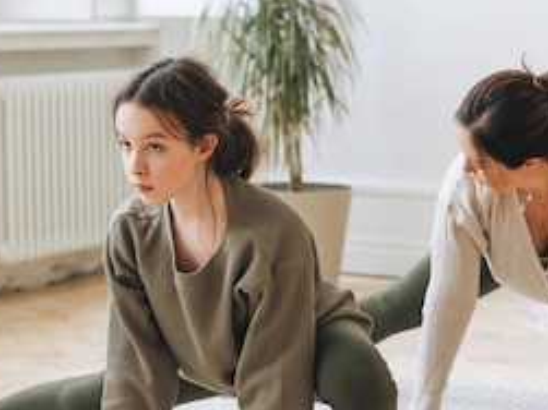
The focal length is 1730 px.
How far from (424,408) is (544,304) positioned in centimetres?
30

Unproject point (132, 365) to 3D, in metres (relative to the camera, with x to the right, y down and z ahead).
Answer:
(-0.22, 0.25, 2.66)

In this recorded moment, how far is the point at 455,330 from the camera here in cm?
312

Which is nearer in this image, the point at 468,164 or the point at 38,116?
the point at 468,164

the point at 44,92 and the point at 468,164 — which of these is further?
the point at 44,92

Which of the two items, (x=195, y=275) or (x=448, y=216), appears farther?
(x=448, y=216)

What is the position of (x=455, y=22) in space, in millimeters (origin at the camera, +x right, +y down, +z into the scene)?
(559, -562, 5333)

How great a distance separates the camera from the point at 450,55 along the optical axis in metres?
5.35

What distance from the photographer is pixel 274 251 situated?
257cm

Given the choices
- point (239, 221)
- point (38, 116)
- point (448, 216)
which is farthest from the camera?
point (38, 116)

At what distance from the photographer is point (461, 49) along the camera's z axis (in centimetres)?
533

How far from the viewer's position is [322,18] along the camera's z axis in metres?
5.03

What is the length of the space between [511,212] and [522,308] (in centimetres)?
194

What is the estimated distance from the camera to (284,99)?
490cm

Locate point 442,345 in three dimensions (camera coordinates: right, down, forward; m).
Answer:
(0.30, 0.26, 3.12)

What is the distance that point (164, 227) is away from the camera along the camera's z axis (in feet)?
8.61

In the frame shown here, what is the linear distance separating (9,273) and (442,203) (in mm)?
2257

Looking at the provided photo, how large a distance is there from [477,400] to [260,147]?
1214 millimetres

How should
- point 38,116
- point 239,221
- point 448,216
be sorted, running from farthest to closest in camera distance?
1. point 38,116
2. point 448,216
3. point 239,221

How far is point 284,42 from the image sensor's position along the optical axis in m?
4.89

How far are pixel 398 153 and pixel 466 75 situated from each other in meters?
0.34

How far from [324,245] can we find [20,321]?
95cm

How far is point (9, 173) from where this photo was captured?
4.88 metres
